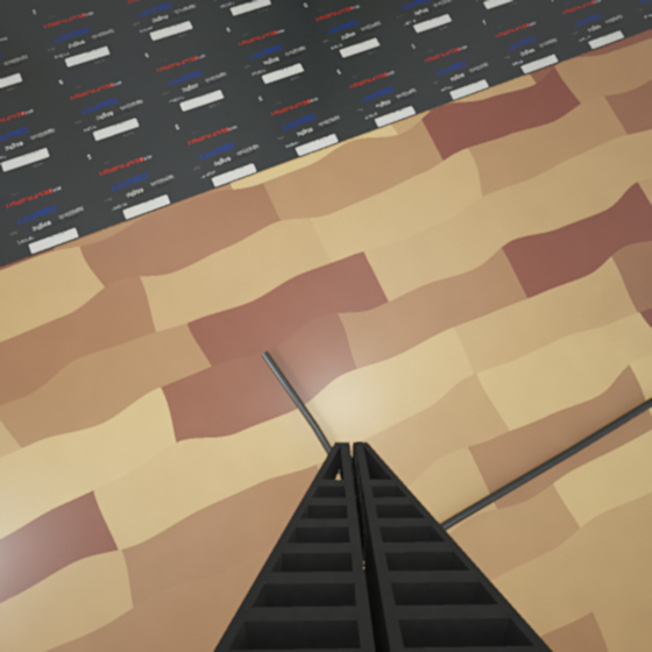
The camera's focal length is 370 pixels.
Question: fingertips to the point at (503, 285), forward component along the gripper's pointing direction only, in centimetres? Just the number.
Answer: 13.2

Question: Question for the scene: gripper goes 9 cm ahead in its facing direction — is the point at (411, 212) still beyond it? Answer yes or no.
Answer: yes

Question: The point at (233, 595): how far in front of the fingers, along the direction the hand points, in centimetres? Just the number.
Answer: 3.7

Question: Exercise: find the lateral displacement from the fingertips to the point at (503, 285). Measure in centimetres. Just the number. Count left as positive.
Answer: -10.6

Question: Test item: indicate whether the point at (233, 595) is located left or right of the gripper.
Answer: left

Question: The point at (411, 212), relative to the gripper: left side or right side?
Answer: right

